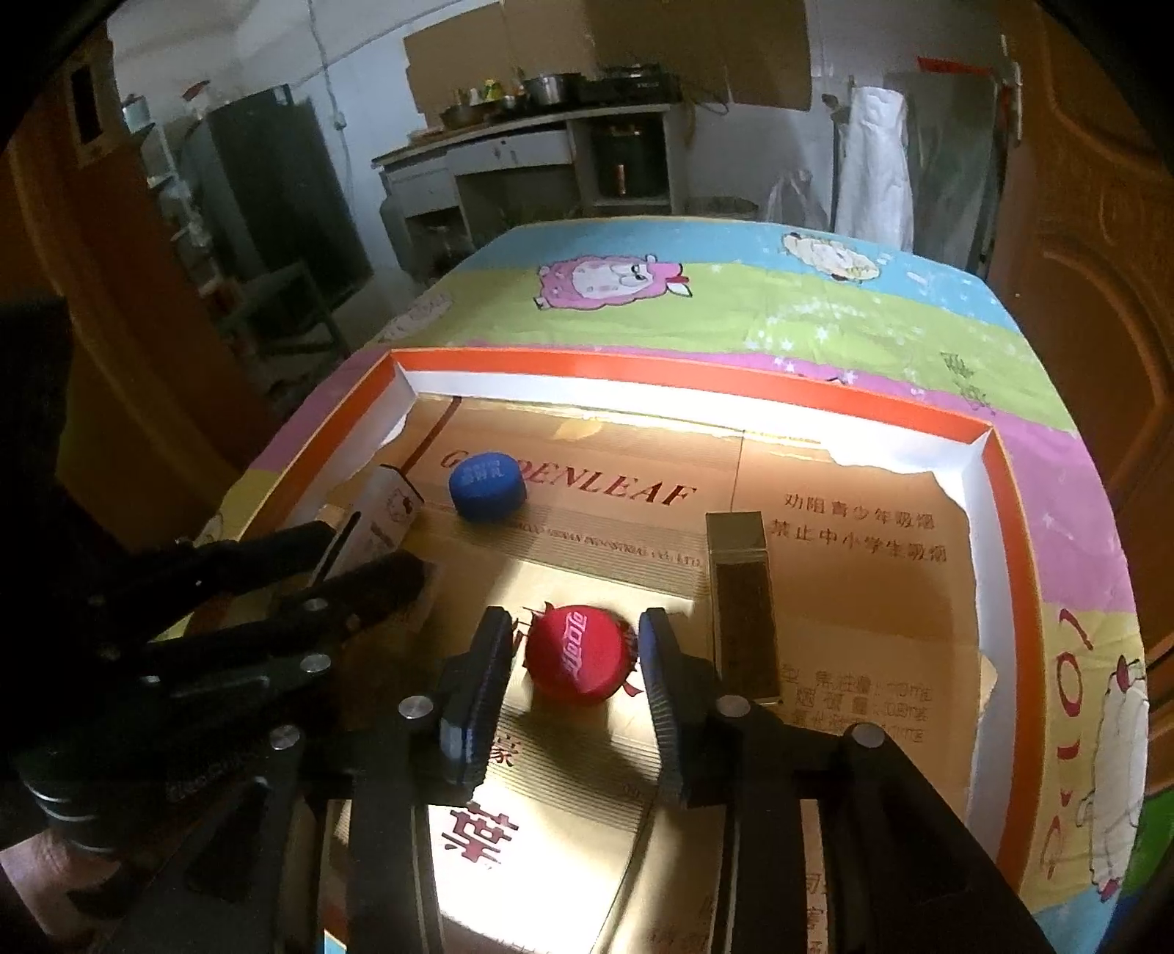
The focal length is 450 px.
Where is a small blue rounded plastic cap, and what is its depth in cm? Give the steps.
Position in the image: (486, 485)
Edges: (451, 496), (523, 478)
Size in pixels = √((523 - 451)² + (496 - 478)²) = 74 px
Actual size ≈ 2.9 cm
Depth = focal length · actual size / size in pixels = 450 · 2.9 / 74 = 17.6 cm
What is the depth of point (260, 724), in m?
0.062
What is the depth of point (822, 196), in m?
1.299
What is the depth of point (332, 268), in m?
2.149
